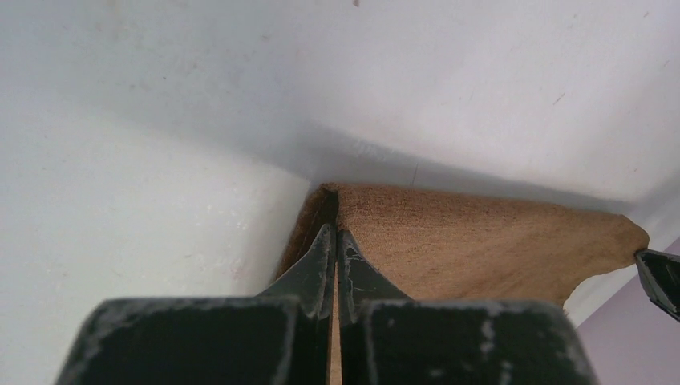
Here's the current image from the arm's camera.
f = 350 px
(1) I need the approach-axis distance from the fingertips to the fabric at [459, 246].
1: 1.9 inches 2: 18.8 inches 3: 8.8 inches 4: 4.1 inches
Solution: 1
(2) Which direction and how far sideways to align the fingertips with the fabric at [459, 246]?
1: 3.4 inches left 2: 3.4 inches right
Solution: 2
